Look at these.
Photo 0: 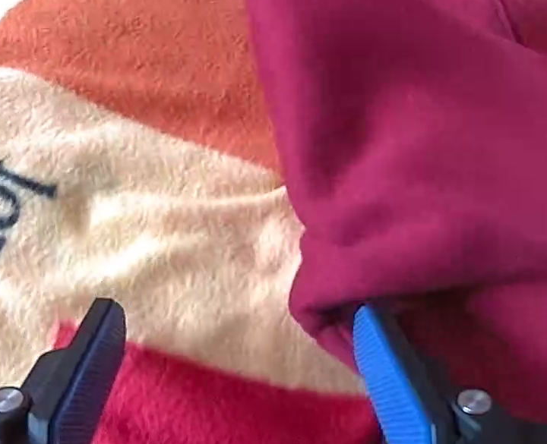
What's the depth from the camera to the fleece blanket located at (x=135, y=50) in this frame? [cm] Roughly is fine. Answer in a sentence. The distance from the camera to the fleece blanket located at (x=135, y=50) is 17 cm.
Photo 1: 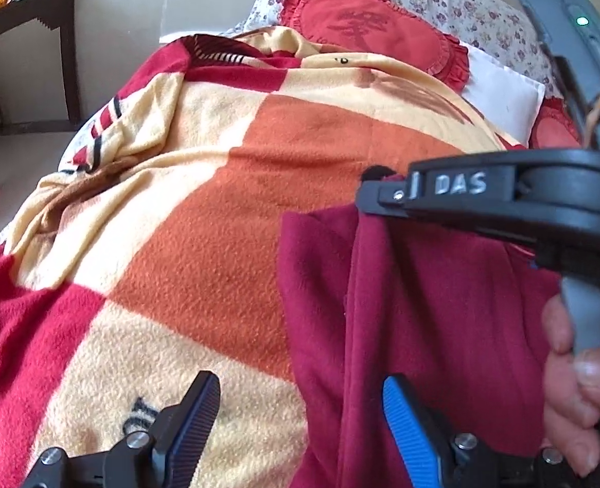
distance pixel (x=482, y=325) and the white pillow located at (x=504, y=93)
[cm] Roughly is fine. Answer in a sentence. Measured point to point, pixel (x=482, y=325) and the white pillow located at (x=504, y=93) are 73 cm apart.
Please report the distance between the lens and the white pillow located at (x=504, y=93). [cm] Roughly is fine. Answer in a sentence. Measured from the camera, the white pillow located at (x=504, y=93) is 59 cm away.
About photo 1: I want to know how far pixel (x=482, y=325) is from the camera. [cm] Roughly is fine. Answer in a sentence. The picture puts pixel (x=482, y=325) at a depth of 14 cm.
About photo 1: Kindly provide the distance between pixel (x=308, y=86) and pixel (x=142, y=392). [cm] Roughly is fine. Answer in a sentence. In the real scene, pixel (x=308, y=86) and pixel (x=142, y=392) are separated by 32 cm, point to point.
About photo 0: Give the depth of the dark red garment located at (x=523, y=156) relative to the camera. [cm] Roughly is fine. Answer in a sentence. From the lens, the dark red garment located at (x=523, y=156) is about 15 cm away.
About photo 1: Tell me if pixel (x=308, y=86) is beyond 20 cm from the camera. Yes
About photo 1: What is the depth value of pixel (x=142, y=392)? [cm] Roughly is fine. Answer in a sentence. Along the camera's viewing axis, pixel (x=142, y=392) is 12 cm out.
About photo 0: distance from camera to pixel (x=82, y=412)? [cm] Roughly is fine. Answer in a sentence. Relative to the camera, pixel (x=82, y=412) sits at a depth of 8 cm.
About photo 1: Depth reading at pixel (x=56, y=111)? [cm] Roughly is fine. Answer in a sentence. Pixel (x=56, y=111) is at a depth of 119 cm.
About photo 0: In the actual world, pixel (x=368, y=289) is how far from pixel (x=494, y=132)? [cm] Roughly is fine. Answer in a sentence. Taking depth into account, pixel (x=368, y=289) and pixel (x=494, y=132) are 8 cm apart.
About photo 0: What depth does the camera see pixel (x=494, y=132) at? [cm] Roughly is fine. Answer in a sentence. Pixel (x=494, y=132) sits 15 cm from the camera.
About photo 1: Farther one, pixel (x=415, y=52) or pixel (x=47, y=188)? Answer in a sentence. Depth comparison of pixel (x=415, y=52) and pixel (x=47, y=188): the farther is pixel (x=415, y=52).
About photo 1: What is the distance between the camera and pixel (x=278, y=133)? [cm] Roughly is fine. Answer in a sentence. From the lens, pixel (x=278, y=133) is about 24 cm away.
